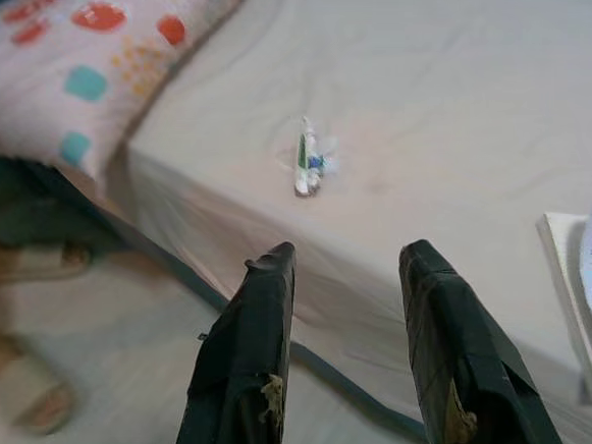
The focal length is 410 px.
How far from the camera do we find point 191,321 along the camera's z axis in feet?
2.98

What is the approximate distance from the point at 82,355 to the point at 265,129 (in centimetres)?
63.8

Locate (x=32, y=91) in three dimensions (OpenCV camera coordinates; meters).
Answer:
(-0.349, -0.173, 0.554)

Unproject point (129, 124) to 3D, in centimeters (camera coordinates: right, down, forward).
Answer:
(-26.3, -15.5, 66.2)

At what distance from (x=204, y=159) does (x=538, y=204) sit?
17.33 inches

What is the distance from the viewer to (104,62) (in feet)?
1.93

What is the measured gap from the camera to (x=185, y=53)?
75.0 centimetres

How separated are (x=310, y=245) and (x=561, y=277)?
0.886ft

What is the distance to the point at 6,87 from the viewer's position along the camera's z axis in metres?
0.56

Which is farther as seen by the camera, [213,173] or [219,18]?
[219,18]

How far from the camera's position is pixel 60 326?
92.8 centimetres

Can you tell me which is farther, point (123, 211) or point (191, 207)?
point (123, 211)

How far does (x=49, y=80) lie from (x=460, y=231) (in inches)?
22.10

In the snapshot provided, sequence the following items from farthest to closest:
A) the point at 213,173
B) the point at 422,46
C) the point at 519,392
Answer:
the point at 422,46
the point at 213,173
the point at 519,392

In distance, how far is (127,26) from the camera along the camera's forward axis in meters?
0.63

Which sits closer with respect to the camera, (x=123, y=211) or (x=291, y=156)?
(x=291, y=156)

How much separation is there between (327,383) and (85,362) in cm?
50.5

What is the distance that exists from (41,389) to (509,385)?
1012mm

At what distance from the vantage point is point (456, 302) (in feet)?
0.25

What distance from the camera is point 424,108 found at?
0.62m

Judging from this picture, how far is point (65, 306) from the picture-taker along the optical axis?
95.9cm

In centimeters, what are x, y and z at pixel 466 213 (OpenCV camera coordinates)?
(20.4, -1.0, 49.1)

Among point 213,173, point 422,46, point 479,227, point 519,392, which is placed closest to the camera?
point 519,392
